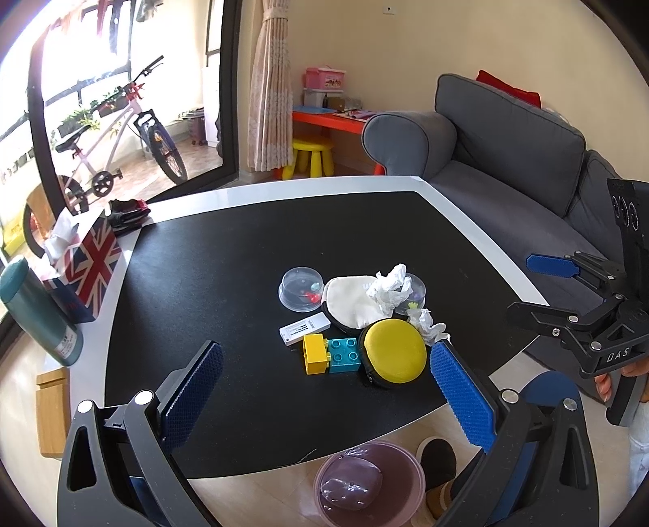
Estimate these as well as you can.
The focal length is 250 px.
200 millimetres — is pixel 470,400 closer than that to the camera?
yep

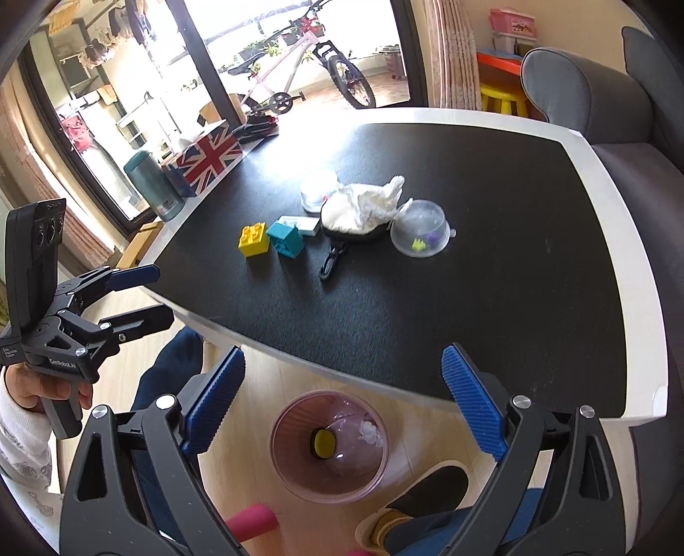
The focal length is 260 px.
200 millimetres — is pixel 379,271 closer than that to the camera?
nope

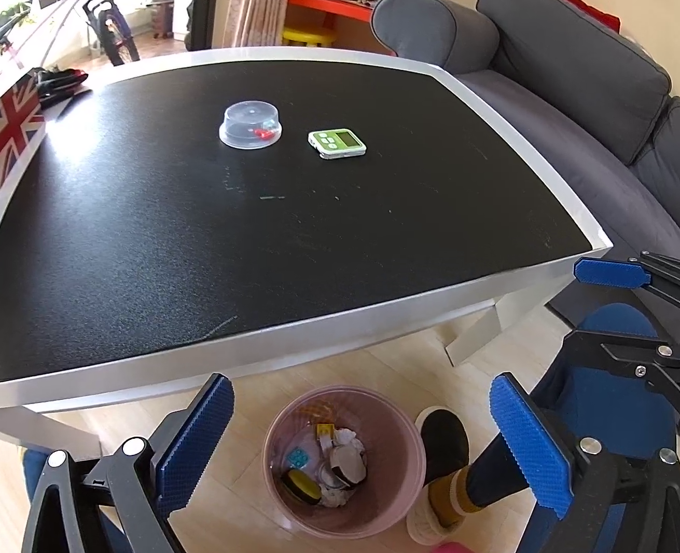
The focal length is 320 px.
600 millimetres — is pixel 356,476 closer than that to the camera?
yep

